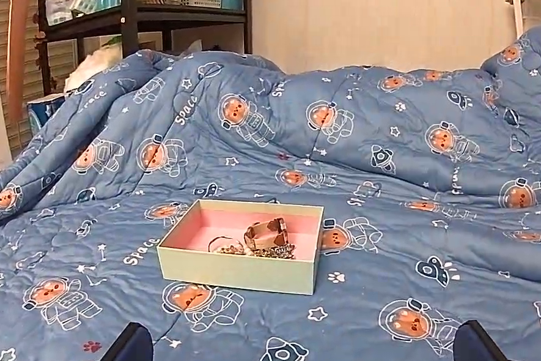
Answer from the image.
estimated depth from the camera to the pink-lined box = 59 centimeters
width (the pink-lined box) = 22 centimeters
